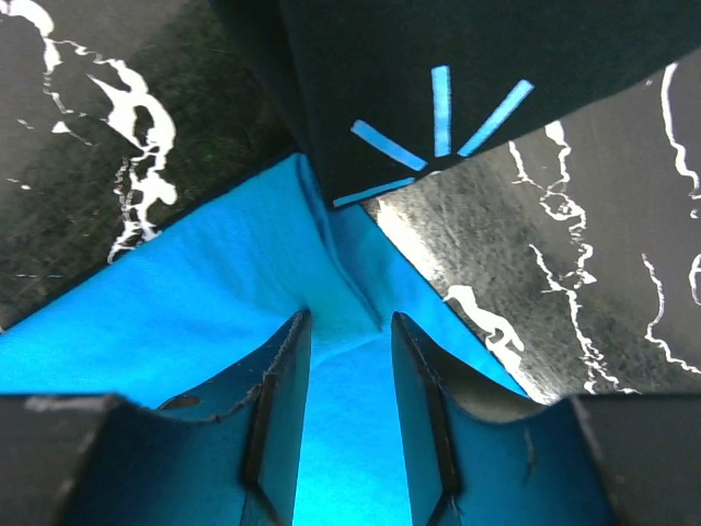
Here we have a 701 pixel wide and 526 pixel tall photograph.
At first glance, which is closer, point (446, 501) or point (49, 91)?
point (446, 501)

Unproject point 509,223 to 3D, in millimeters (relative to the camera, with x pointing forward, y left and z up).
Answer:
(155, -56, 16)

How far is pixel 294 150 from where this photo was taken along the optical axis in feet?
0.442

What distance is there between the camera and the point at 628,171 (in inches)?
6.00

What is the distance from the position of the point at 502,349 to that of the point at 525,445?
141 millimetres

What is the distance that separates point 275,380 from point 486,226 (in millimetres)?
99

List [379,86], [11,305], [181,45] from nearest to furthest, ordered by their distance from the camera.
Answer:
1. [379,86]
2. [181,45]
3. [11,305]

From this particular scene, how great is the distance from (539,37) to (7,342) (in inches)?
7.18

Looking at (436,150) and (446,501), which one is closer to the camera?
(446,501)

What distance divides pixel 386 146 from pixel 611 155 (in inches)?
3.89

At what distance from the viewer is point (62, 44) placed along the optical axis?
4.57 inches

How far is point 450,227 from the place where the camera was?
152mm

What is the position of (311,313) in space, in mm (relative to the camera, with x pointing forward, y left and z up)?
(155, 16, -17)

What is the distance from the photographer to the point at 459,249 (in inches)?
6.15

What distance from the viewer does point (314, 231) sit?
0.472 feet

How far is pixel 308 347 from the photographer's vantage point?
0.142 meters

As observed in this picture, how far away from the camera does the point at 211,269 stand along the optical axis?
0.144 meters

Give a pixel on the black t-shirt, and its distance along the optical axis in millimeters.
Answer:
[438, 44], 84 millimeters
